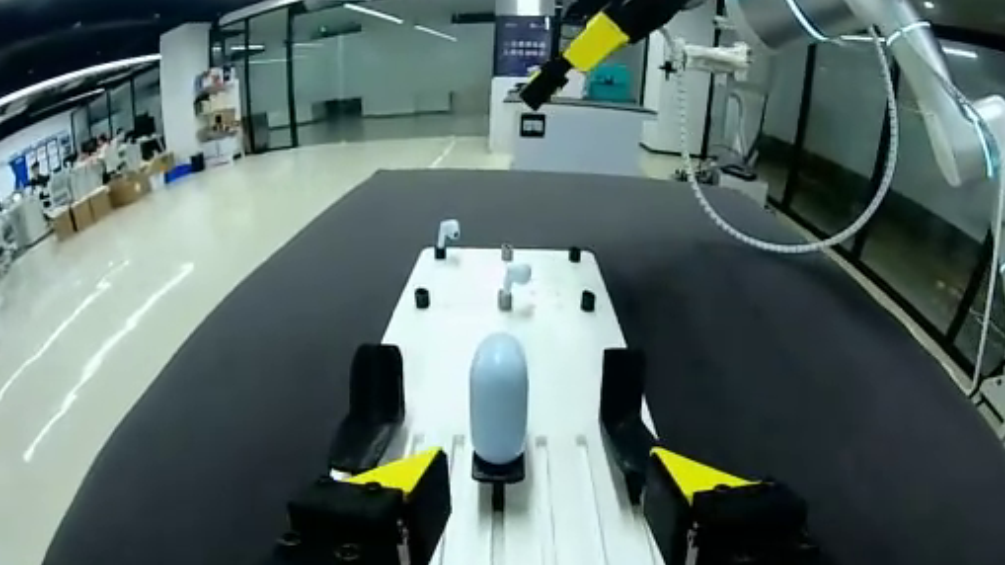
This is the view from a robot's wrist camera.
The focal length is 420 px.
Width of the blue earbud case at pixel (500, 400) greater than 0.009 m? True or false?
true
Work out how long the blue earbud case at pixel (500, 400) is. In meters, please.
0.052
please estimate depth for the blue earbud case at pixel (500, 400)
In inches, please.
5.9
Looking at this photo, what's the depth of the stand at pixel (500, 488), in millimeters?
163
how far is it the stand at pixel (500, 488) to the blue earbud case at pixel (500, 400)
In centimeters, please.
4.6
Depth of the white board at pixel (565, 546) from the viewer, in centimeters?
14.4
